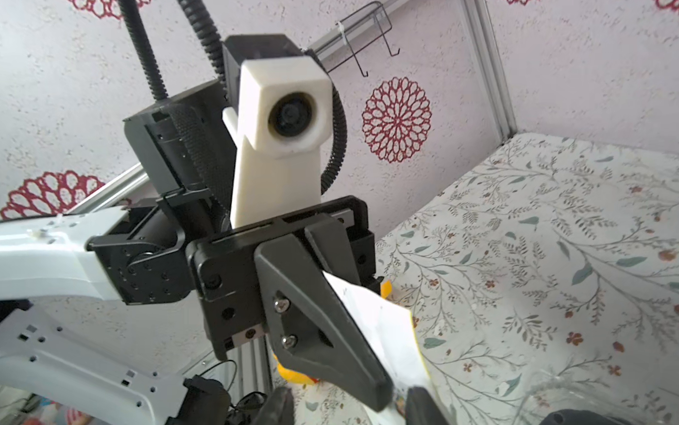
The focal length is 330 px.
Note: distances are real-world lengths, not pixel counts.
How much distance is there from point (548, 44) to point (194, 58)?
0.640 metres

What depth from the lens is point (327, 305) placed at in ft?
0.408

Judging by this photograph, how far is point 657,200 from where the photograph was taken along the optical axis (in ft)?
1.437

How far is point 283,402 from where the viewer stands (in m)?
0.085

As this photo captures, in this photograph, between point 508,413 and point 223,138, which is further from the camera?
point 508,413

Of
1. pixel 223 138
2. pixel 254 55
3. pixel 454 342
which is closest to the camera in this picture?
pixel 254 55

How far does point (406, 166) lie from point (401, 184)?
4.1cm

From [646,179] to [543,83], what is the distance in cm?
27.3

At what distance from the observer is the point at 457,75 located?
0.741 m

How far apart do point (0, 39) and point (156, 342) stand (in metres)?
0.545

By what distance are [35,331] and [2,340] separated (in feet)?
0.077

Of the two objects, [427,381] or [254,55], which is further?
[254,55]

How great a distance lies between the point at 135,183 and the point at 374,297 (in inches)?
23.85

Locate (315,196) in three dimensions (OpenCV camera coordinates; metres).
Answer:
(-0.013, -0.008, 0.176)

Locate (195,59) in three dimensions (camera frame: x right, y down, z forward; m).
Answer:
(-0.249, -0.246, 0.580)

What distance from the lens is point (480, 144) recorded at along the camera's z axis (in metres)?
0.815

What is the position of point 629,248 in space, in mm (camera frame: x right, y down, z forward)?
(376, 44, 408)

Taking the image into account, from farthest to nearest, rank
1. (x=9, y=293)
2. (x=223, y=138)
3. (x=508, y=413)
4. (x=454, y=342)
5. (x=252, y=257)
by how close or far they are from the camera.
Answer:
1. (x=454, y=342)
2. (x=508, y=413)
3. (x=9, y=293)
4. (x=223, y=138)
5. (x=252, y=257)

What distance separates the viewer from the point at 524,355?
1.242 feet

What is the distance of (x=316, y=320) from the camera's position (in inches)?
4.94

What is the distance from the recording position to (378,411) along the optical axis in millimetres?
111

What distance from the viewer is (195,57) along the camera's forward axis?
57.9cm

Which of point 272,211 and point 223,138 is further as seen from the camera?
point 223,138
